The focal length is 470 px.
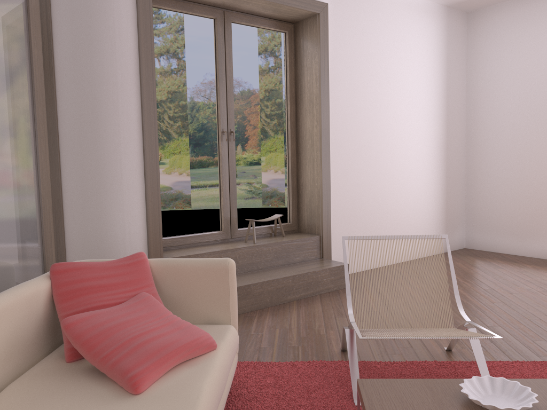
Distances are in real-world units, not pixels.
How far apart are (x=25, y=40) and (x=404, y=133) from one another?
4386 mm

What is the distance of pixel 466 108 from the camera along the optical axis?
6550 mm

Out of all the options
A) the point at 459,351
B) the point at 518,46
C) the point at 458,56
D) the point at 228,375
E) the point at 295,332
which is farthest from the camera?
the point at 458,56

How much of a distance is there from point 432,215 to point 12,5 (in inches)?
207

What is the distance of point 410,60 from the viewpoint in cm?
576

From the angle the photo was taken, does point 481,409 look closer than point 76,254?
Yes

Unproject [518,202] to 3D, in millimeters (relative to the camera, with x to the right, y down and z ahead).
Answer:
(3139, -31, 6059)

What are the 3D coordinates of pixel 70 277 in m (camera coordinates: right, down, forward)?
(-0.94, 0.33, 2.18)

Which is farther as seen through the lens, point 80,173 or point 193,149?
point 193,149

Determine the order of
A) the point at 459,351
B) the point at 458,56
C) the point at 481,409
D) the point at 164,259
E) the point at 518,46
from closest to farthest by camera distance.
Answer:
the point at 481,409 → the point at 164,259 → the point at 459,351 → the point at 518,46 → the point at 458,56

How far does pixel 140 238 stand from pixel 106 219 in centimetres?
31

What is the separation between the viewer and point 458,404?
1.65 m

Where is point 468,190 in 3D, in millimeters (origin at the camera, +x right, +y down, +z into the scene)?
(2718, -205, 6612)

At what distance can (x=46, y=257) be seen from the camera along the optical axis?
2576 millimetres

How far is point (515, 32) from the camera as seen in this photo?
5949 mm

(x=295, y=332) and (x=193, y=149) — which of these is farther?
(x=193, y=149)

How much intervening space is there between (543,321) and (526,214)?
9.06ft

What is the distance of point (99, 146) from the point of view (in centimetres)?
369

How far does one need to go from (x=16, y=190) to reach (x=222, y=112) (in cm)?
254

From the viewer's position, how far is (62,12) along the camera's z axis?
362cm

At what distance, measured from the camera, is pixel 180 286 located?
8.07 ft

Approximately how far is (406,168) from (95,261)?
4263 millimetres

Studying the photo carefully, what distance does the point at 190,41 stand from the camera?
439cm
